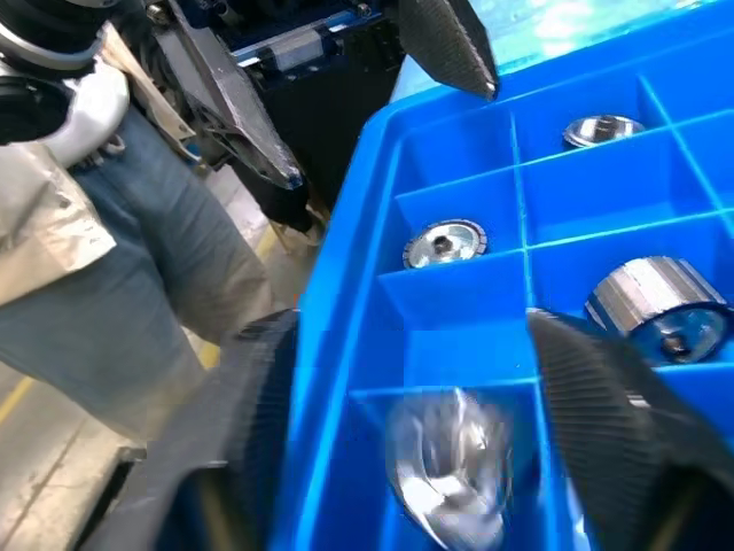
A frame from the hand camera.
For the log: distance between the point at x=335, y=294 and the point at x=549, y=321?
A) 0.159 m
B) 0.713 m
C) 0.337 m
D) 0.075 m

D)

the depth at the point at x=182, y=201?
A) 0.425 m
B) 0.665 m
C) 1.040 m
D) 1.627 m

B)

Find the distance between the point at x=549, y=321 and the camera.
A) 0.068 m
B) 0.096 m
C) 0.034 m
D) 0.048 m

B)

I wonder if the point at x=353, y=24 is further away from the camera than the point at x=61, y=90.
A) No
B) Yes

A)

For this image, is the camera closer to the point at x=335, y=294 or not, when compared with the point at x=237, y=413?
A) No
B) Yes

A)

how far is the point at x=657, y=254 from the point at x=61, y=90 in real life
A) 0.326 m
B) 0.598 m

A)

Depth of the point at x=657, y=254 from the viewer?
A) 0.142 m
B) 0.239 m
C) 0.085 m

A)

